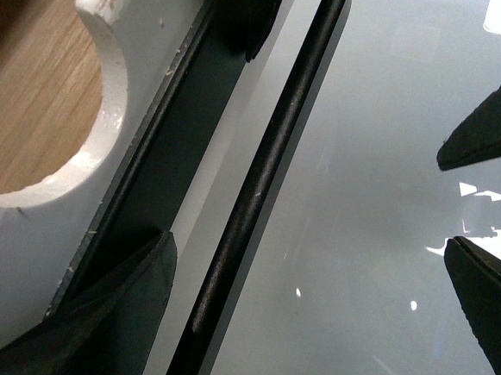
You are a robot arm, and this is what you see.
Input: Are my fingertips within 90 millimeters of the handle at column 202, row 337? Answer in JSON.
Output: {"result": true}
